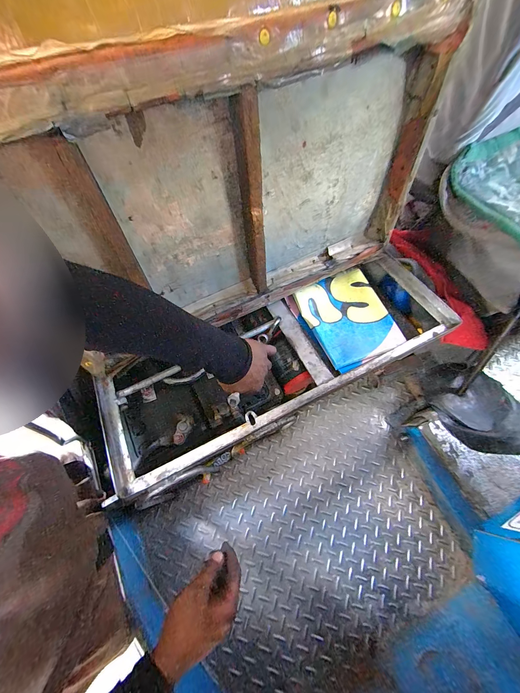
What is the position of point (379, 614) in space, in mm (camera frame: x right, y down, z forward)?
(249, 558, 554)

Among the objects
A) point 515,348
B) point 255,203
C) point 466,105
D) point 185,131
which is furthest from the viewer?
point 515,348

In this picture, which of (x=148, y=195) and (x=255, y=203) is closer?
(x=148, y=195)

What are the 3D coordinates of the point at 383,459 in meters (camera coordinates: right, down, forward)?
(0.319, 0.293, 0.686)

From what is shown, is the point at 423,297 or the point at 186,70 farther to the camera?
the point at 423,297

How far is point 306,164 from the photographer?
1.393ft

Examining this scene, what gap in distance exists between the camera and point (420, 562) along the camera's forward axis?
595 mm

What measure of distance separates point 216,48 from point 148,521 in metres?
0.809

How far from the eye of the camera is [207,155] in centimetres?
35.4

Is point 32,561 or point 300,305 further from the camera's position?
point 300,305

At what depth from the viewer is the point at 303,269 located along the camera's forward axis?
0.590 meters

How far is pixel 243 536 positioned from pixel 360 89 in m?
0.856

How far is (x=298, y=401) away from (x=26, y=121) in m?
0.486

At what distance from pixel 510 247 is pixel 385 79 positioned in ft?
1.378

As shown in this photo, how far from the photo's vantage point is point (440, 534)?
620 millimetres

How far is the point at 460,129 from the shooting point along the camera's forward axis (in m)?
0.544

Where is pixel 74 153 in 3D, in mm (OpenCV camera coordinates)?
(-189, -195, 269)

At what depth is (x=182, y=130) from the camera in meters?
0.322

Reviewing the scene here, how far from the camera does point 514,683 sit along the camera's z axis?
43.6 centimetres

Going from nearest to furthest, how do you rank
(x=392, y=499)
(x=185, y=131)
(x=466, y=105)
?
(x=185, y=131), (x=466, y=105), (x=392, y=499)

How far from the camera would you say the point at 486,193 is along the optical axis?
0.608m

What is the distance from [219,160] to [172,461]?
473 millimetres

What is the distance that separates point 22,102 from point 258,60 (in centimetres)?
22.2
